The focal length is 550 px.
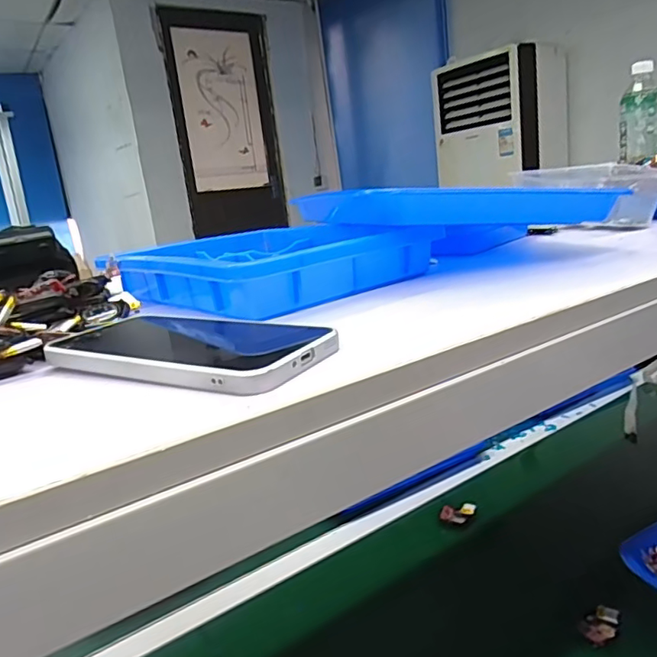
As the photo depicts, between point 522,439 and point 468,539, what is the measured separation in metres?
0.308

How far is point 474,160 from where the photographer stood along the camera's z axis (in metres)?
2.265

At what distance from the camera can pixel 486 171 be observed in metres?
2.241

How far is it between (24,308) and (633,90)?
94.1 cm

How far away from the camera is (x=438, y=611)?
680 millimetres

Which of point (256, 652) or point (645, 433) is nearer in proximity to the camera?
point (256, 652)

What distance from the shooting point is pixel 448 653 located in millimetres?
629

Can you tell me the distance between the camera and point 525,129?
6.931 ft

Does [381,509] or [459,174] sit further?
[459,174]

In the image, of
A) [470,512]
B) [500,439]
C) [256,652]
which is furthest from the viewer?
[500,439]

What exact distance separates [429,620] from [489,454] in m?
0.375

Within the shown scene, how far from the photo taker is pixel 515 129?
2.117m

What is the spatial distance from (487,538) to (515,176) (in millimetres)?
491

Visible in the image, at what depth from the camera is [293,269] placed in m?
0.379

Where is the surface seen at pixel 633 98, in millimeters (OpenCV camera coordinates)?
(492, -371, 878)

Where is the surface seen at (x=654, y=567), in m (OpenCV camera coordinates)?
(0.319, 0.235, 0.534)

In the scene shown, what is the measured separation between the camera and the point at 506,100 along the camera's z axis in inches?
83.03

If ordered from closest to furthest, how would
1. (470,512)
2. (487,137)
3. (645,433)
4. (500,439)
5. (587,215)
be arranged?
(587,215) < (470,512) < (500,439) < (645,433) < (487,137)

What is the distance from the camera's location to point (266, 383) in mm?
241

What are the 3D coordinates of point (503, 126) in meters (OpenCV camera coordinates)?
(0.689, -0.798, 2.153)

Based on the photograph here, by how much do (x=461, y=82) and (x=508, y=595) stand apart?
213.7 centimetres

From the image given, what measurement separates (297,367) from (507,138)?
2160 millimetres

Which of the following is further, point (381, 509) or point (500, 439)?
point (500, 439)
